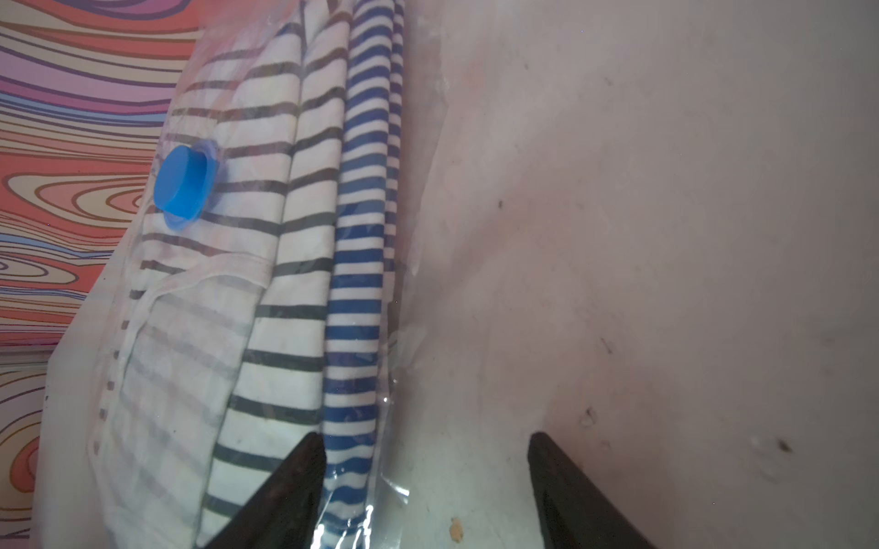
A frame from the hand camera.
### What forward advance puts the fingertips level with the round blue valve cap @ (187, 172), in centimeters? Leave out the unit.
10.3

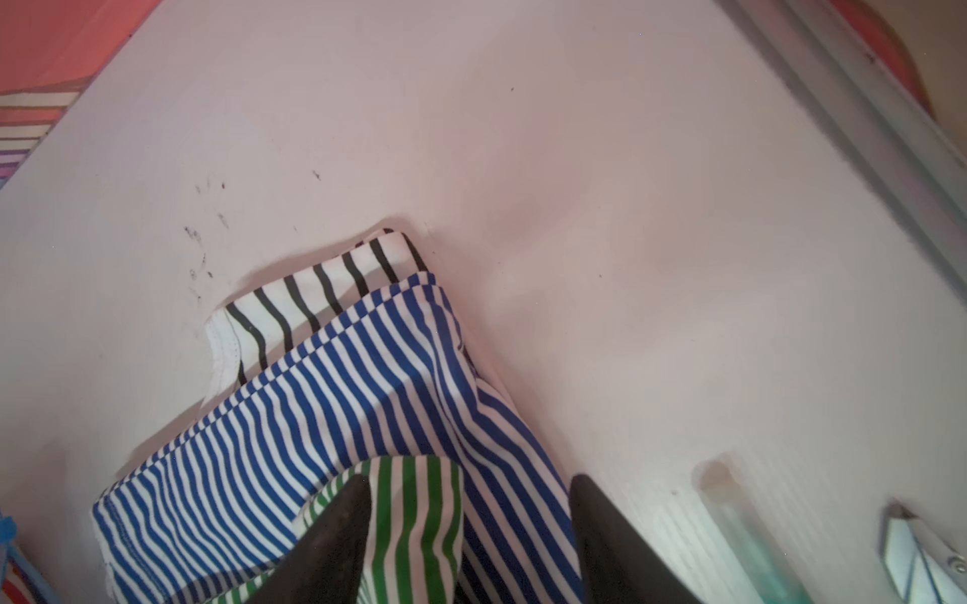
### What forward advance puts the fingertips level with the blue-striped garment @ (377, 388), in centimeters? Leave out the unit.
6.7

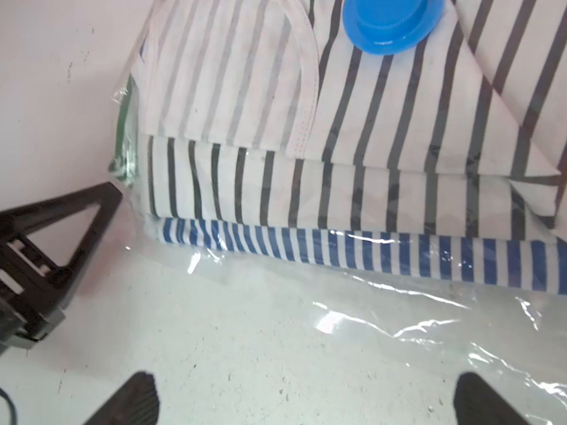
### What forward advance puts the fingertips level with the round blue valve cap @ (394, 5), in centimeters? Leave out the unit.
14.0

